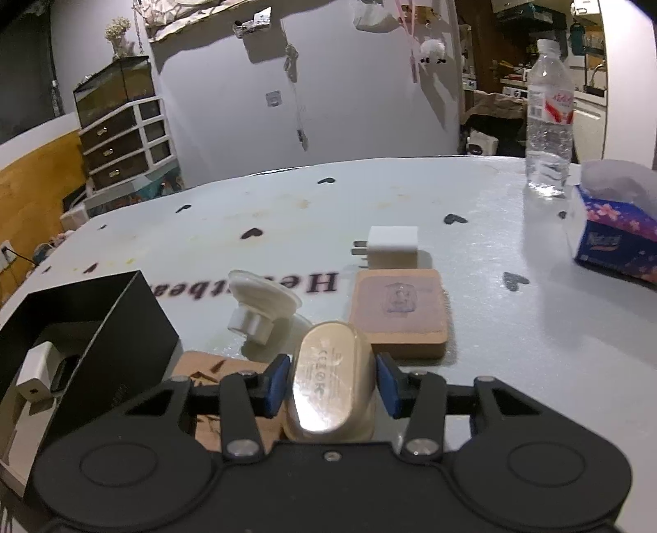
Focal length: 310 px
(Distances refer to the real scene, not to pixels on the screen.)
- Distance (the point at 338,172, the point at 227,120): 30.5 in.
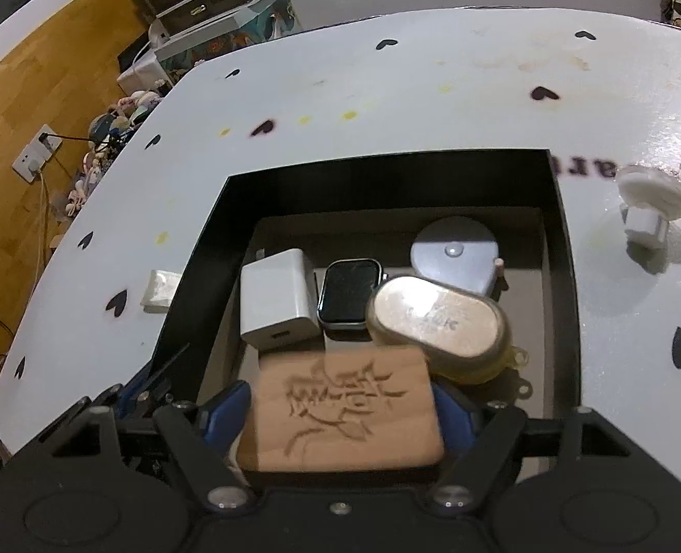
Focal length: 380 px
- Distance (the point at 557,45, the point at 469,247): 12.5 in.
